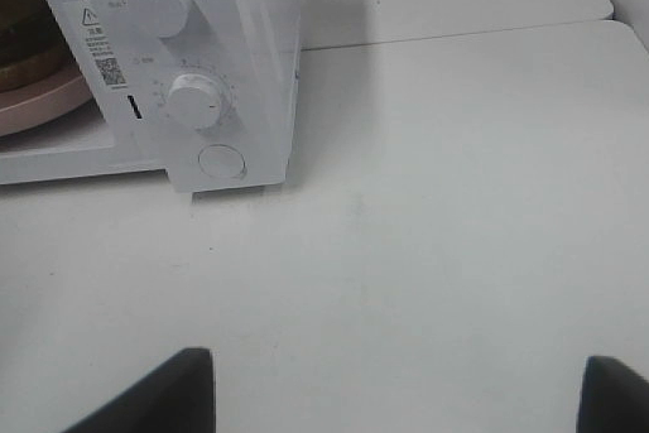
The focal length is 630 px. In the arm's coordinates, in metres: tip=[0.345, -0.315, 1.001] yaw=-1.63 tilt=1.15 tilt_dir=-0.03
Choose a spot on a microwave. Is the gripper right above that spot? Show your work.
Microwave: pixel (251, 78)
Going straight down, the gripper lands: below the picture
Offset right in the picture ≈ -0.108 m
Offset up in the picture ≈ 0.332 m
Picture right, in the arm's axes = (cos(yaw), sin(yaw)) = (cos(-1.63), sin(-1.63)) = (-0.059, -0.998)
Picture up, in the arm's axes = (-sin(yaw), cos(yaw)) = (0.998, -0.059)
Move = offset right × picture right + offset up × picture up = -0.108 × (-0.059, -0.998) + 0.332 × (0.998, -0.059) = (0.338, 0.088) m
Goal = tip + move = (0.345, -0.315) + (0.338, 0.088) = (0.683, -0.227) m
Length of the move = √(0.338² + 0.088²) = 0.349 m
Lined up (within 0.02 m)? 0.349 ≥ 0.02, so no
